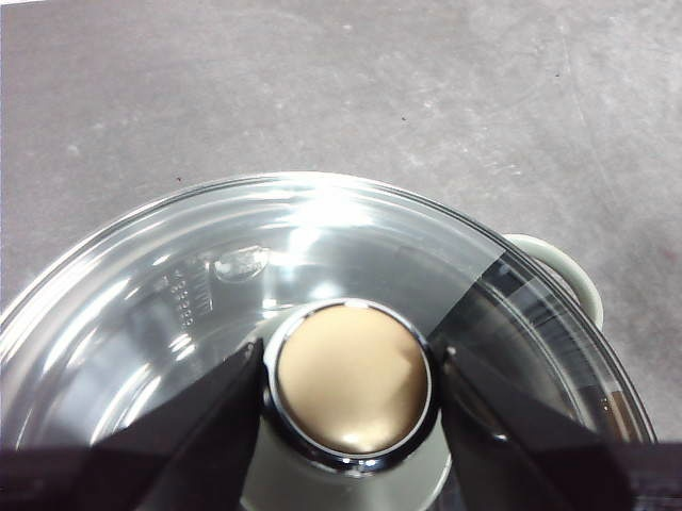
<question>Which of the lid located at <214, 287> or the round knob located at <351, 381> is the shorter distance from the camera? Tell me briefly.</question>
<answer>It's the round knob.</answer>
<question>depth of the spot at pixel <272, 43>
I need it in centimeters. Tell me briefly.</question>
<answer>Roughly 52.8 cm.</answer>
<question>Using depth, how far is the spot at pixel <276, 462> from the spot at pixel <5, 250> (centimeters)? Tell me briefly.</question>
<answer>Best guess: 31.7 cm.</answer>
